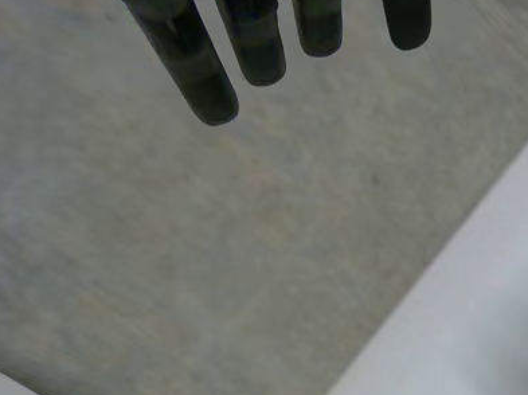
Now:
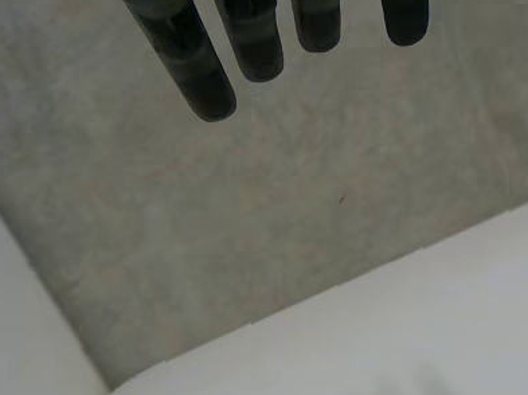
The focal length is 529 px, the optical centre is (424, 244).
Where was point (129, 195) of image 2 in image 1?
[150, 296]
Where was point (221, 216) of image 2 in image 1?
[257, 269]
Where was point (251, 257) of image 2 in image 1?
[312, 295]
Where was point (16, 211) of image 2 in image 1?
[46, 373]
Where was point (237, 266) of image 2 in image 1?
[302, 313]
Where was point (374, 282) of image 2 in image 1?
[458, 256]
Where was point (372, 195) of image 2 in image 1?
[405, 162]
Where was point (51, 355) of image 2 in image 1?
out of view
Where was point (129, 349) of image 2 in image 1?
out of view
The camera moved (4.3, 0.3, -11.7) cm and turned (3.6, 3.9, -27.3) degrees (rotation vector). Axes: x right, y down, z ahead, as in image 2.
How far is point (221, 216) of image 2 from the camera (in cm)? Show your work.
Match in image 1: (257, 269)
Lens distortion: small
Without the rotation = (257, 269) rotated by (-3.6, -3.9, 27.3) degrees = (217, 212)
Disparity in x = 217 - 221 = -4 px, too small to triangulate
Depth by eye ≈ 62.3 cm
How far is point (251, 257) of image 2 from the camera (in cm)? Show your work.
Match in image 1: (312, 295)
Lens distortion: small
Without the rotation = (312, 295) rotated by (-3.6, -3.9, 27.3) degrees = (255, 262)
Disparity in y = 262 - 257 = 5 px, too small to triangulate
Depth by eye ≈ 63.8 cm
